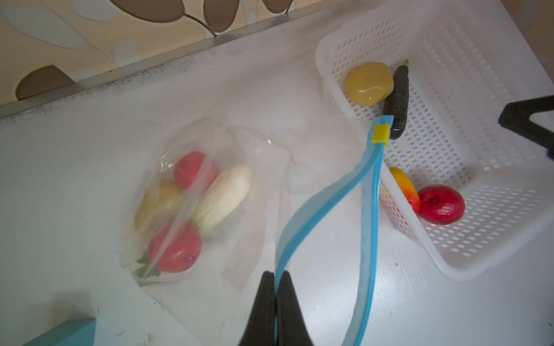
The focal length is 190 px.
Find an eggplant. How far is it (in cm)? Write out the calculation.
Position in the image: (397, 99)
Endpoints: (392, 140), (399, 66)
Apparent span = sqrt((399 - 392)**2 + (140 - 66)**2) = 74 px
Physical span ~ 14.2 cm
Depth = focal length * physical span / apparent span = 190 * 14.2 / 74 = 36.5 cm
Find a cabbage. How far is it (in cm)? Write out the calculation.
Position in the image: (223, 197)
Endpoints: (209, 186), (235, 208)
Apparent span = sqrt((235 - 209)**2 + (208 - 186)**2) = 34 px
Physical span ~ 4.9 cm
Depth = focal length * physical span / apparent span = 190 * 4.9 / 34 = 27.4 cm
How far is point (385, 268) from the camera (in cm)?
32.9
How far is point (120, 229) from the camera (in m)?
0.313
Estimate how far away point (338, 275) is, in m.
0.324
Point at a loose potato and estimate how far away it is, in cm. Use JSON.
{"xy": [368, 82], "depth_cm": 31.9}
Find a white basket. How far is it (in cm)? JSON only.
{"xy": [449, 270], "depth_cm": 23.0}
